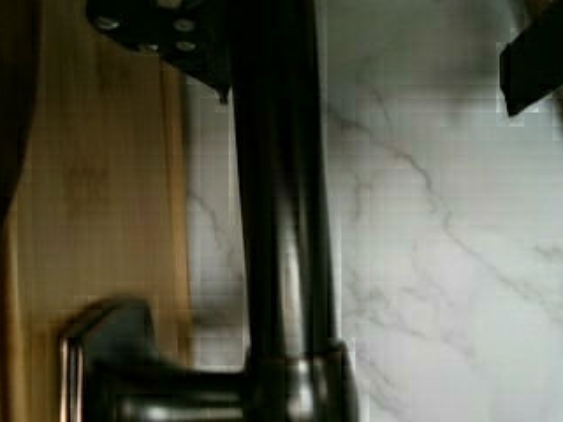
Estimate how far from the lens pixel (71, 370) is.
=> 11.9 cm
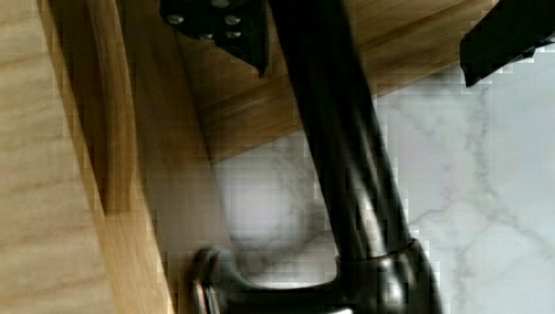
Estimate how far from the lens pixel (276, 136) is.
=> 20.1 cm
